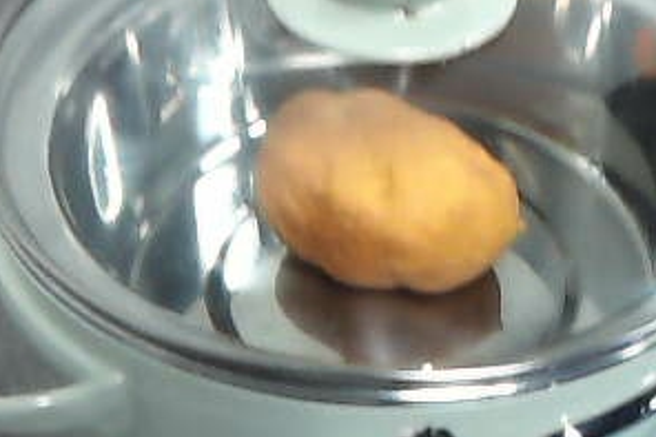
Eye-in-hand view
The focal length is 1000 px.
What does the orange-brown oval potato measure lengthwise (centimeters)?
approximately 9 centimetres
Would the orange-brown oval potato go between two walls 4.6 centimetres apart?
nope
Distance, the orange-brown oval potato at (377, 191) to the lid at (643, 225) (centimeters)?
approximately 10 centimetres
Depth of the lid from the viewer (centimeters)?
approximately 36 centimetres
